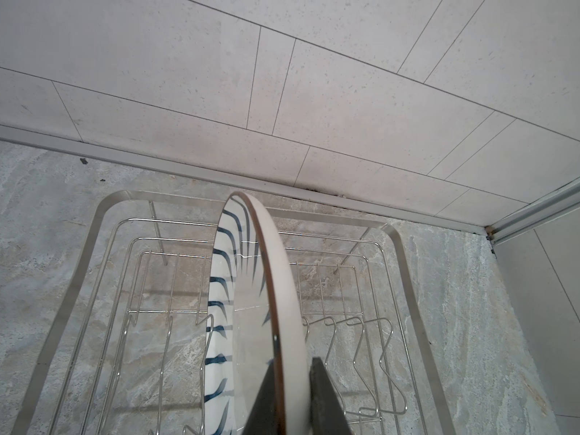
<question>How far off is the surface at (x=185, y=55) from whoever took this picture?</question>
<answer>Depth: 28.6 centimeters.</answer>
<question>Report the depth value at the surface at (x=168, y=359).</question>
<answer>25.8 centimeters.</answer>
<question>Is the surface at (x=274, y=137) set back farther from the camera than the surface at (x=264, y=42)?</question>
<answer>Yes.</answer>
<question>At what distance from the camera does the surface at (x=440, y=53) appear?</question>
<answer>Approximately 27.8 centimeters.</answer>
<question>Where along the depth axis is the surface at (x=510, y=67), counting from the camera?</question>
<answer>Roughly 28.7 centimeters.</answer>
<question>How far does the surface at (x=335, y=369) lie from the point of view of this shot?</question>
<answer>Its depth is about 29.9 centimeters.</answer>
